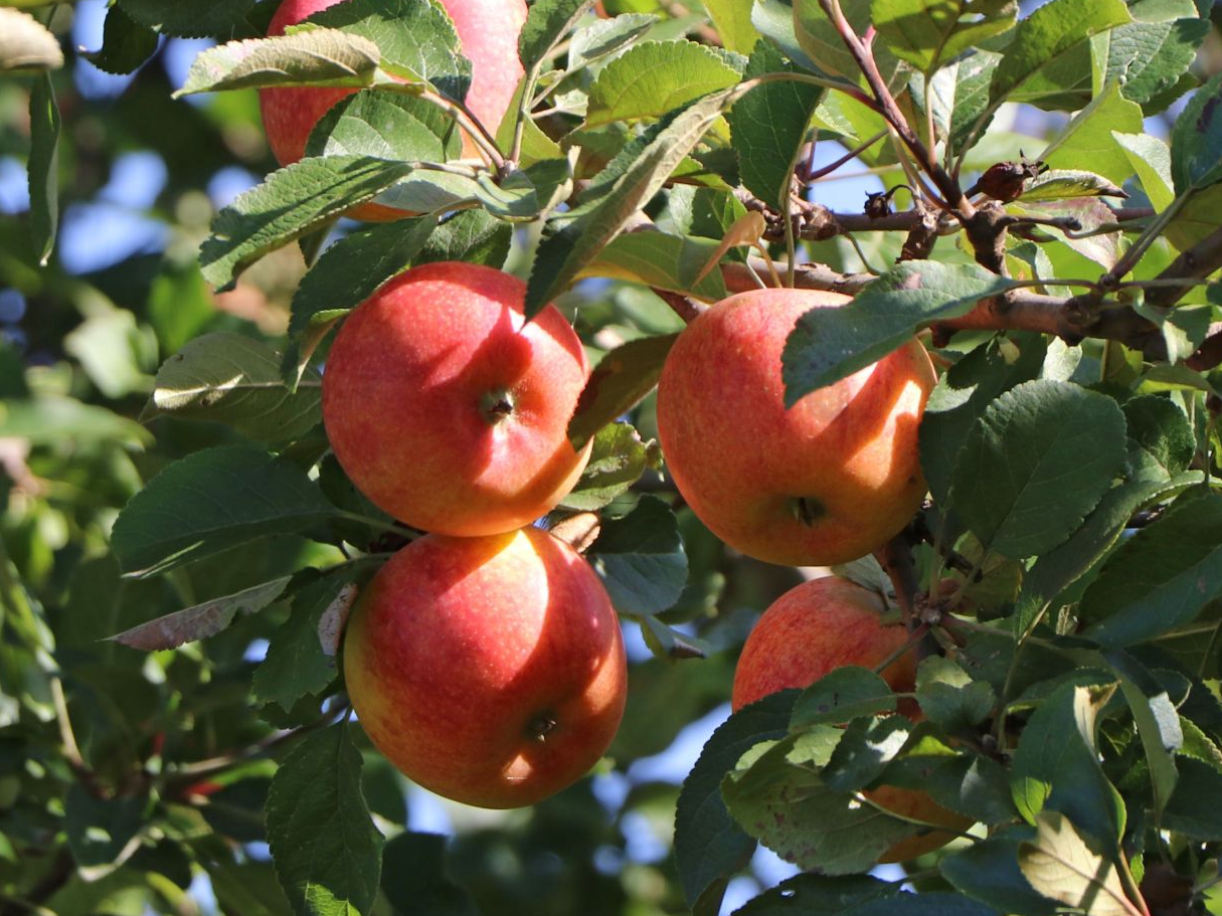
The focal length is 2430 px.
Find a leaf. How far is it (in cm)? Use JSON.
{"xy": [327, 848], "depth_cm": 63.9}
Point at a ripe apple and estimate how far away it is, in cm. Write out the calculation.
Location: (489, 665)
Edges: (368, 586), (606, 746)
Span in the image = √((606 - 368)² + (746 - 586)²) = 287 px
True span ≈ 7.4 cm
Distance = focal length × true span / span in the image = 2430 × 7.4 / 287 = 62.7 cm
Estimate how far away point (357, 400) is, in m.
0.578
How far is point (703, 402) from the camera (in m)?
0.572
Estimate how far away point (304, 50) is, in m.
0.542
